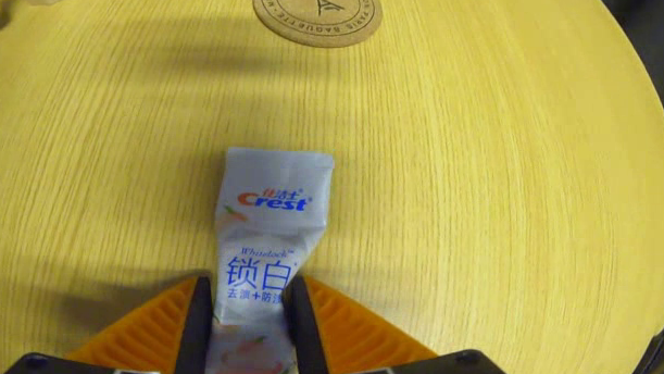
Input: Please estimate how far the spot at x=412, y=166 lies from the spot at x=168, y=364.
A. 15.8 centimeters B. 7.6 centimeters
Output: A. 15.8 centimeters
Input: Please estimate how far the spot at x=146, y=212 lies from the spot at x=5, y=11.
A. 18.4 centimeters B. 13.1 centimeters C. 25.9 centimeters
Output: C. 25.9 centimeters
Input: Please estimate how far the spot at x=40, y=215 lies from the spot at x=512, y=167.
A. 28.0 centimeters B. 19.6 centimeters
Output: A. 28.0 centimeters
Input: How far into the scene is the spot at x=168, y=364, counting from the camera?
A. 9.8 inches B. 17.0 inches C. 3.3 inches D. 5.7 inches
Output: C. 3.3 inches
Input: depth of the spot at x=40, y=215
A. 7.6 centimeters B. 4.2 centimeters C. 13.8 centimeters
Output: C. 13.8 centimeters
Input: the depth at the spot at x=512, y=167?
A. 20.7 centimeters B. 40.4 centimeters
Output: A. 20.7 centimeters
